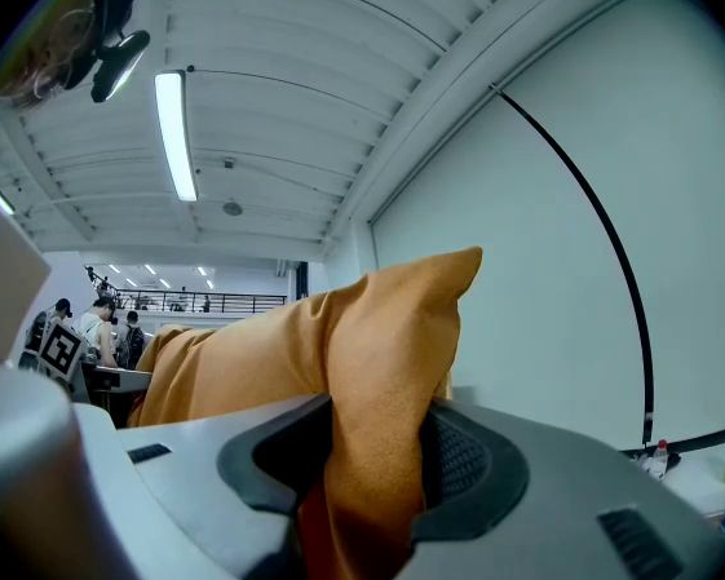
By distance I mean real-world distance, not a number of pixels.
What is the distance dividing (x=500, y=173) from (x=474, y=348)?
1.04 meters

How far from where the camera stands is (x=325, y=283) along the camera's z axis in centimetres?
309.1

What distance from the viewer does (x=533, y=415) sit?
0.64m

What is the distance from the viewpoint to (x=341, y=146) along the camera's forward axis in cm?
160.8

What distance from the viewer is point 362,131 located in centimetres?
148.0

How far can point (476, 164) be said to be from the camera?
3.382ft

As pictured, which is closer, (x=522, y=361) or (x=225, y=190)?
(x=522, y=361)

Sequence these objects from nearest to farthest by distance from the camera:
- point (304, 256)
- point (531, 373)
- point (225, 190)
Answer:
1. point (531, 373)
2. point (225, 190)
3. point (304, 256)

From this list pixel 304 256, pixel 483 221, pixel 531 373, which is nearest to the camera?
pixel 531 373

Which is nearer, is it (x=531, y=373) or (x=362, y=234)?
(x=531, y=373)

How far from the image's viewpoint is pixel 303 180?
192.5cm

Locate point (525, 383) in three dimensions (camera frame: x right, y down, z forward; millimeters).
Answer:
(790, 452, 718)

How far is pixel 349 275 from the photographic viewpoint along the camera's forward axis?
2.18 metres

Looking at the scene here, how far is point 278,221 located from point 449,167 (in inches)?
85.58

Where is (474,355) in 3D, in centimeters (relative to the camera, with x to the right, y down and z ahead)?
(65.5, 38.4, 100.4)

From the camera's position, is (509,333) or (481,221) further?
(481,221)

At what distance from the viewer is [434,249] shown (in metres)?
1.36

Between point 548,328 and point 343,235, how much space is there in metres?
2.29

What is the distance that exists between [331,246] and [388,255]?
122.8 cm

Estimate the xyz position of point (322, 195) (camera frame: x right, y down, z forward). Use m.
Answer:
(-0.478, -1.114, 2.177)

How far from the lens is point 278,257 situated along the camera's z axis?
9.324 feet

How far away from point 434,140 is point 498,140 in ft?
1.85

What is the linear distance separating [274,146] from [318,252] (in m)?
1.76
